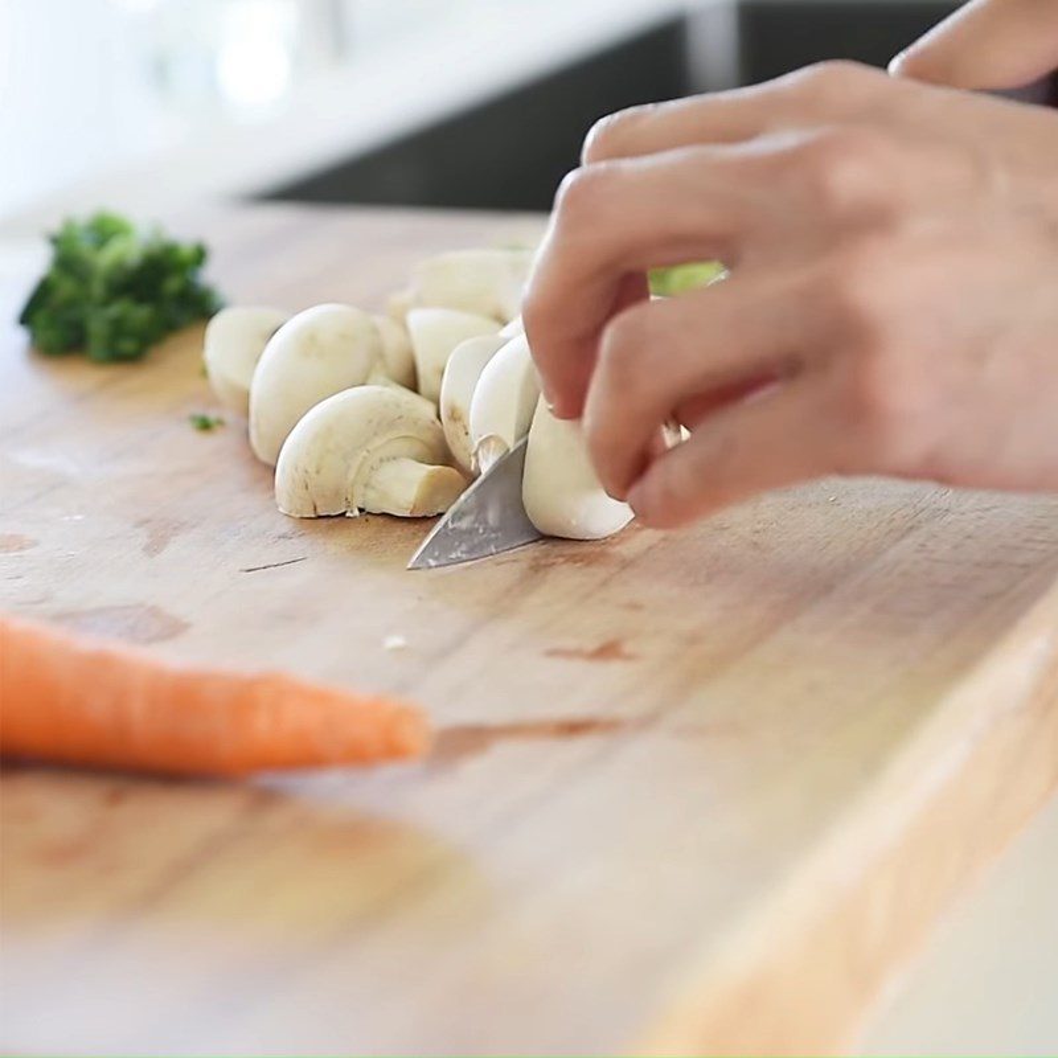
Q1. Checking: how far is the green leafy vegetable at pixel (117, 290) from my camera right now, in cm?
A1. about 86.1 cm

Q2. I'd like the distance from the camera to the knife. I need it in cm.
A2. about 67.2 cm

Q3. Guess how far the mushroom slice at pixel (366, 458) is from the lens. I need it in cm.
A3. about 69.8 cm

